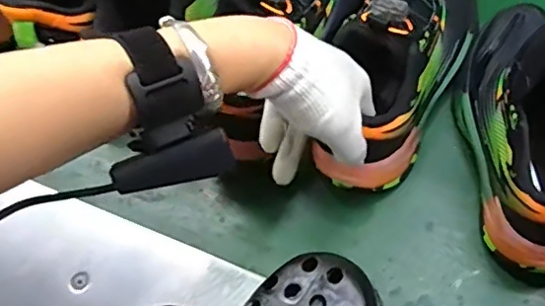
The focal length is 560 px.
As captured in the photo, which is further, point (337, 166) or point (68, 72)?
point (337, 166)

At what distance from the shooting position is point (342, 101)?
1.189ft

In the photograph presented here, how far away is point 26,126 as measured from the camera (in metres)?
0.289

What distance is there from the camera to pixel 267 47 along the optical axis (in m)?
0.331

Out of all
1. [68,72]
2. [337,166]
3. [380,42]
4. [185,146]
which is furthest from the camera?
[337,166]

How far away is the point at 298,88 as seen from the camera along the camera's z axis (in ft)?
1.136

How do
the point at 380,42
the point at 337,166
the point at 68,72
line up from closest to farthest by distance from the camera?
the point at 68,72, the point at 380,42, the point at 337,166

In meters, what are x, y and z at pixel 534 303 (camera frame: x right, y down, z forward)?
(0.214, 0.123, 0.426)

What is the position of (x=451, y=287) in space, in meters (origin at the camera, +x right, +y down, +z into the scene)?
(0.147, 0.110, 0.437)

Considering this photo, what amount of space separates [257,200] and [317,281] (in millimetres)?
214

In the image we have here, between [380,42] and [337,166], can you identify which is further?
[337,166]

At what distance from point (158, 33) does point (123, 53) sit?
25 millimetres

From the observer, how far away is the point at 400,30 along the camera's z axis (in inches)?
16.10

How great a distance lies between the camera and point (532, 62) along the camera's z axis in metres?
0.365

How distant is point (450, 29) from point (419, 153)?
11.2 centimetres

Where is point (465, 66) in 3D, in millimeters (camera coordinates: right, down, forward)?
(176, -79, 494)

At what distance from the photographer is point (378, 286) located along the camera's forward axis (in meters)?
0.451

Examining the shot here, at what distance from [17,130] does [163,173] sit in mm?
84

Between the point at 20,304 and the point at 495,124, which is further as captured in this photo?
the point at 20,304

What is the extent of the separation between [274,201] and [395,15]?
19.4 cm

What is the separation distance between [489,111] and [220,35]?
235 millimetres

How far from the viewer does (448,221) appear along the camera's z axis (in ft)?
1.527

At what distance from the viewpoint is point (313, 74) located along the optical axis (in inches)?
13.63
